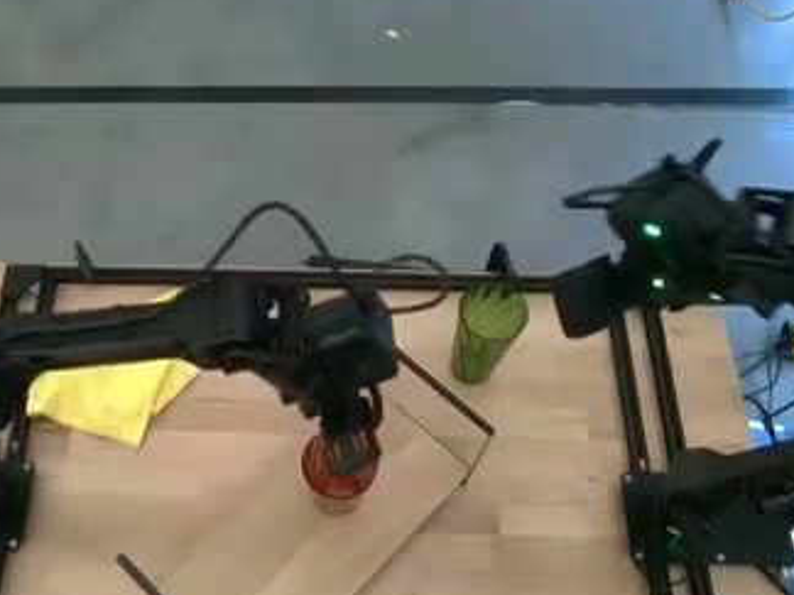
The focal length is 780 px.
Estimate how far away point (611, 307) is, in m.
0.712
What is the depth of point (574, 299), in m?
0.702
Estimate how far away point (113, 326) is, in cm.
65.5
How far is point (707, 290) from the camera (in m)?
0.633
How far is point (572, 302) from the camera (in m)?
0.704
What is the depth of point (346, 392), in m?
0.756
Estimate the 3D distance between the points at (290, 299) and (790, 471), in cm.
54.5
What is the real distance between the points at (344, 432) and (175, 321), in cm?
20.2
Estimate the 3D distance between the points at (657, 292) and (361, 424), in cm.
29.1
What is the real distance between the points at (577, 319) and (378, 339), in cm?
19.0
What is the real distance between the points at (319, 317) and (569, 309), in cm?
23.2
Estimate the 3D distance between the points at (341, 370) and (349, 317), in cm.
9.6
